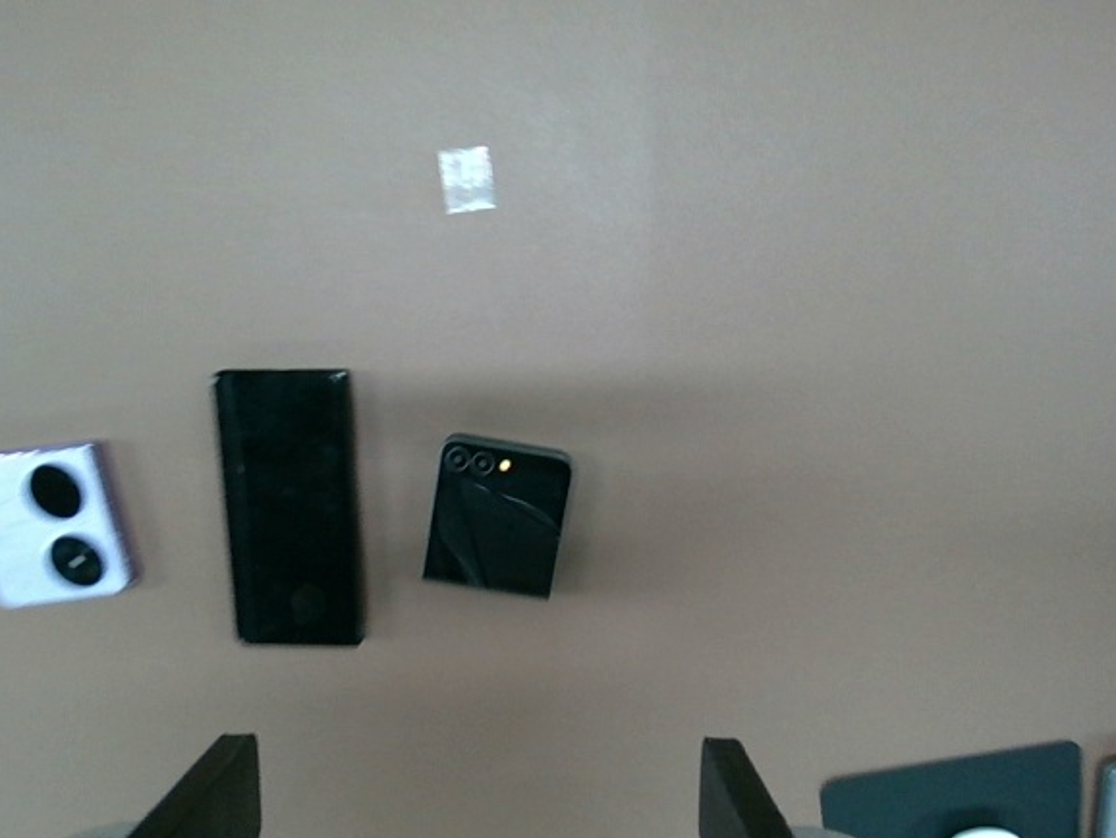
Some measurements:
Depth estimate for the longer black slab phone located at x=284, y=419, please. A rough figure will do.
0.40 meters.

How far should the jaws open to grab the longer black slab phone located at x=284, y=419? A rough figure will do.
0.07 meters.

The longer black slab phone located at x=284, y=419 length? A rough figure will do.
0.15 meters.

